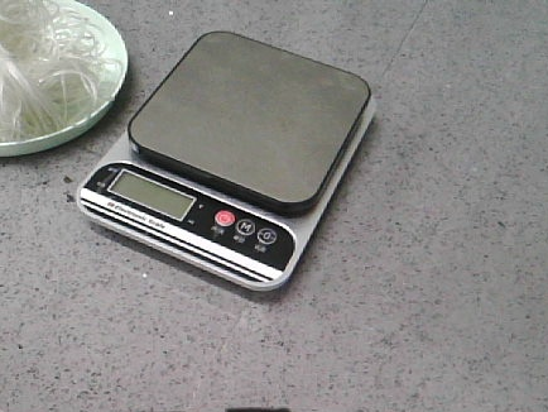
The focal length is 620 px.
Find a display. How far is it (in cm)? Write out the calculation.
Position in the image: (147, 192)
Edges: (115, 181), (188, 210)
Span in the image = sqrt((188 - 115)^2 + (210 - 181)^2) = 79 px
Physical span ≈ 5.3 cm
Distance = focal length * physical span / span in the image = 620 * 5.3 / 79 = 41.6 cm
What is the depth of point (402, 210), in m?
0.433
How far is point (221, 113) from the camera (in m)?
0.426
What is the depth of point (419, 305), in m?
0.388
